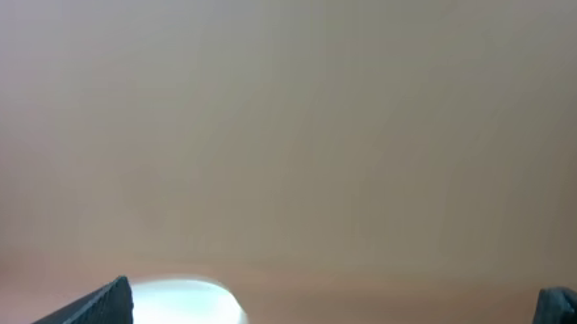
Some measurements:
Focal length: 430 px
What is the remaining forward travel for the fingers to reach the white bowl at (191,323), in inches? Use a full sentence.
In the gripper's forward direction, the gap from the tips to the white bowl at (191,323) measures 9.7 inches.
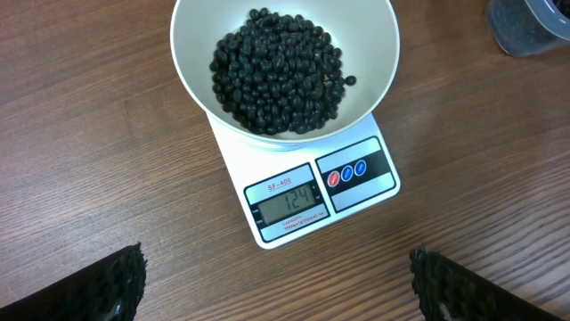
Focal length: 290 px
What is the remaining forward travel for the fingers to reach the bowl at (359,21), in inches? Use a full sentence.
In the gripper's forward direction, the gap from the tips to the bowl at (359,21) measures 8.2 inches.
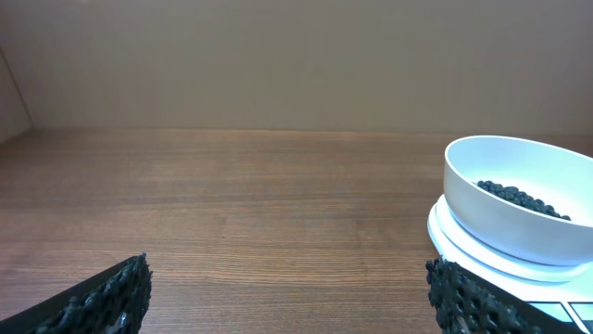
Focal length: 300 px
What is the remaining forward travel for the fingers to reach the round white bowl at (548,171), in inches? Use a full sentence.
In the gripper's forward direction, the gap from the tips to the round white bowl at (548,171) measures 9.3 inches.
